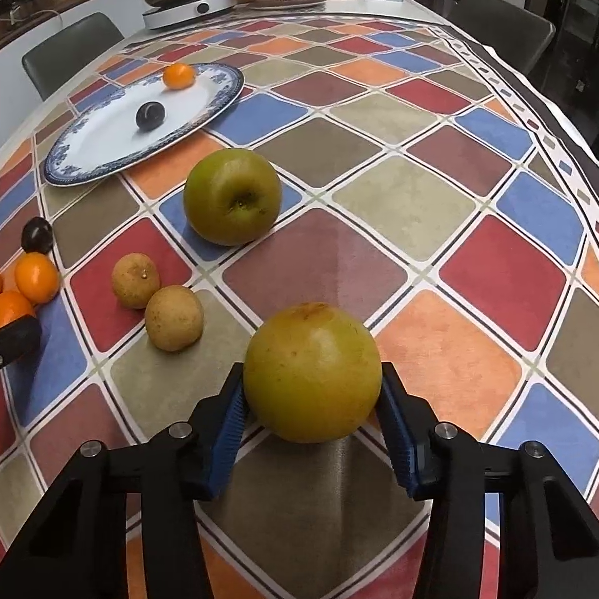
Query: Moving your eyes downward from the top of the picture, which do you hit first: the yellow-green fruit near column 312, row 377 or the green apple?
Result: The green apple.
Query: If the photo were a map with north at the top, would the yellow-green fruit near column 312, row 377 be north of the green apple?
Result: No.
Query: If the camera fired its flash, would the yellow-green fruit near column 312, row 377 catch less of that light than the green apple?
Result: No.
